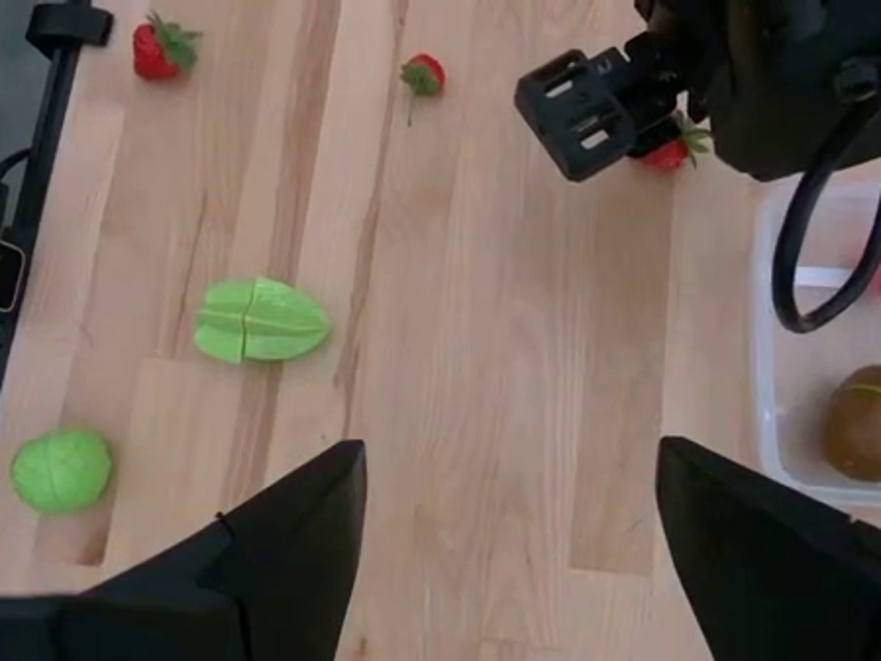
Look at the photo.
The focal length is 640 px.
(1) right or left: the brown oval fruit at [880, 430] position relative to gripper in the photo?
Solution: Right
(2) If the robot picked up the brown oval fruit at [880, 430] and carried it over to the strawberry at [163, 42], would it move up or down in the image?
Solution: Up
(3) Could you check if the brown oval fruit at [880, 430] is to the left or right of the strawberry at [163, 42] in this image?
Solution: Right
